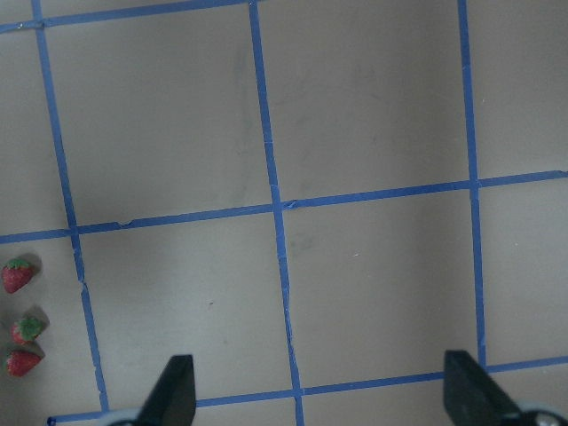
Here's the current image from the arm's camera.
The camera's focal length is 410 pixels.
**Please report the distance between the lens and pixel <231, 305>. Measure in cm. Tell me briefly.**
The depth of pixel <231, 305> is 50.1 cm.

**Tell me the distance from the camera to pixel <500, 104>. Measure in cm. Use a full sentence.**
The distance from the camera to pixel <500, 104> comes out to 47.8 cm.

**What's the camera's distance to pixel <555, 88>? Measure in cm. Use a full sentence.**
In this image, the depth of pixel <555, 88> is roughly 47.6 cm.

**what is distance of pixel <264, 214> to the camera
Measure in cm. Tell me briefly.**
Pixel <264, 214> appears at a camera distance of 48.9 cm.

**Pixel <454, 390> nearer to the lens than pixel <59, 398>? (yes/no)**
Yes

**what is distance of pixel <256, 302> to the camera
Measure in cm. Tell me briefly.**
The z-distance from the camera to pixel <256, 302> is 50.2 cm.

